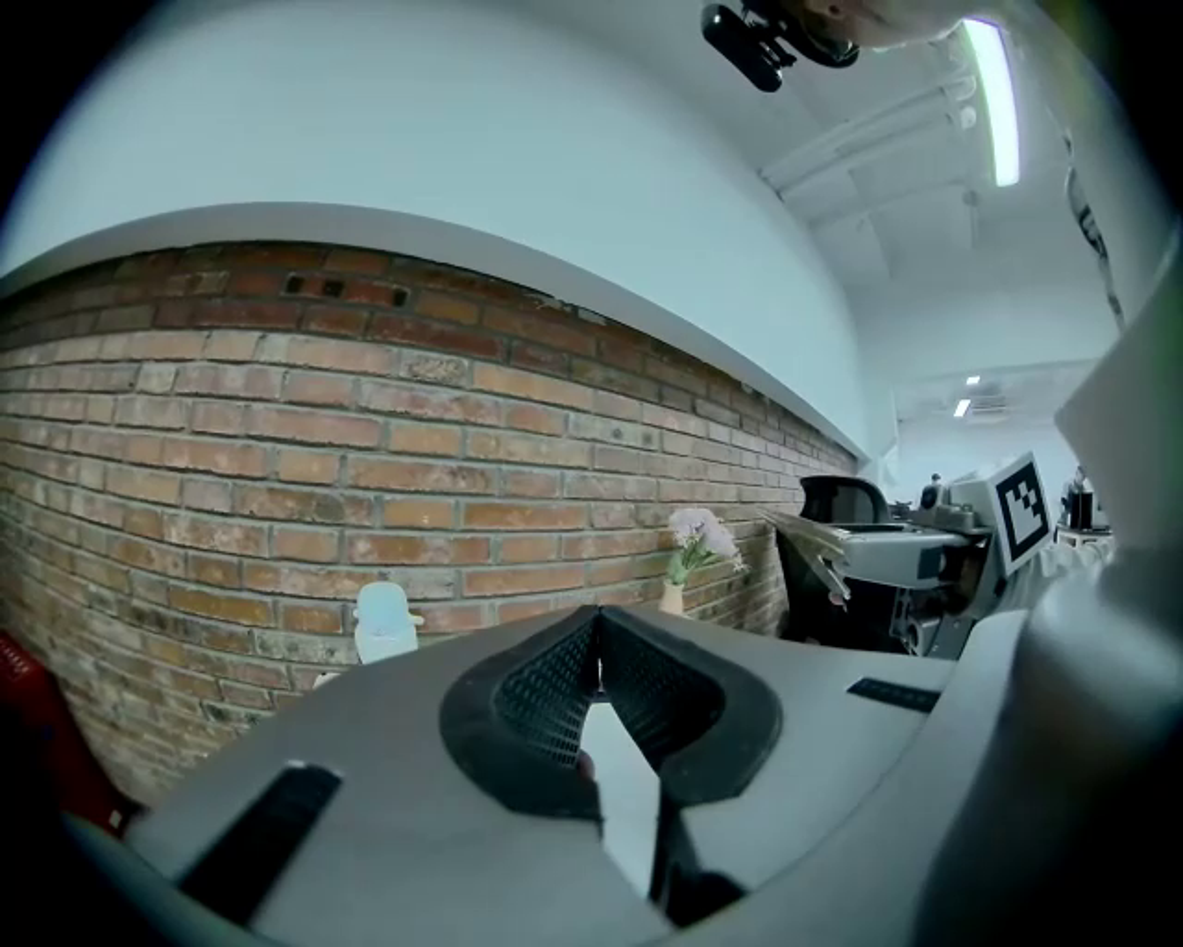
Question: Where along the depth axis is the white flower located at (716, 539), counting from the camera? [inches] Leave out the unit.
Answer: 20.7

